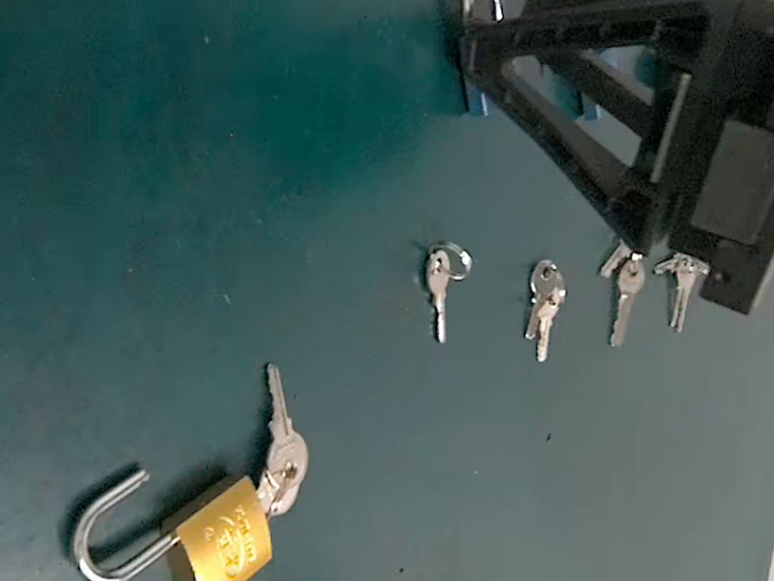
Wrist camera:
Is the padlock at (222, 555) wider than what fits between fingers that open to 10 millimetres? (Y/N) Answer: Y
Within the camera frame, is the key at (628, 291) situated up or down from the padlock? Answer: Up
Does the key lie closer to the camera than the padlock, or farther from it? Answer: Farther
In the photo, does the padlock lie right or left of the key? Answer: Left
